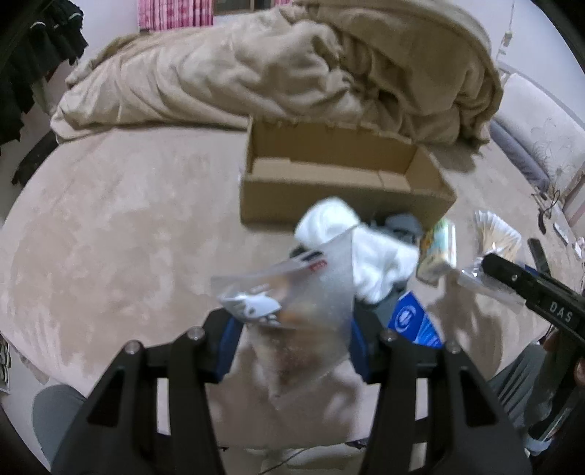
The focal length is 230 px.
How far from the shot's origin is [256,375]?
0.514 ft

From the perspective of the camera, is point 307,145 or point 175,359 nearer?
point 175,359

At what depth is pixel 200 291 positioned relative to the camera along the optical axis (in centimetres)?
18.8

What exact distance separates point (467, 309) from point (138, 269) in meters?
0.377

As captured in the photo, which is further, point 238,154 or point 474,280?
point 238,154

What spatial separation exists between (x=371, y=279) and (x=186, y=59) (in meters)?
0.470

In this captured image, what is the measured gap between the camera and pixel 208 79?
30.4 centimetres

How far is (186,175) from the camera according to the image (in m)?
0.279

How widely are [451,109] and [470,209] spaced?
26.8 cm

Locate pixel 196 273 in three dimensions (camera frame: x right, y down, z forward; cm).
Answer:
(-8.9, 3.5, 19.6)

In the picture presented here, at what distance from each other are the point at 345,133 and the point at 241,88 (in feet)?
0.645

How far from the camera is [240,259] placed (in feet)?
0.696

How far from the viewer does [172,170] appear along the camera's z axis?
284 mm

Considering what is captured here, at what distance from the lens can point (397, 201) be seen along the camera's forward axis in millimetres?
215

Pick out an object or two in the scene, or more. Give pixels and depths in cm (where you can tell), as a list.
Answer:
- blue packet [413,322]: 17.9 cm
- frosted zip bag [292,296]
- open cardboard box [329,175]: 30.3 cm
- beige carpet [109,238]: 20.5 cm
- small printed pack [438,251]: 19.9 cm

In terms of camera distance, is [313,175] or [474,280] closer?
[474,280]

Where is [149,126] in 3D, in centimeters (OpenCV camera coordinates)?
(-30.2, -23.6, 36.9)

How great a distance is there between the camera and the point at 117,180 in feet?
0.873
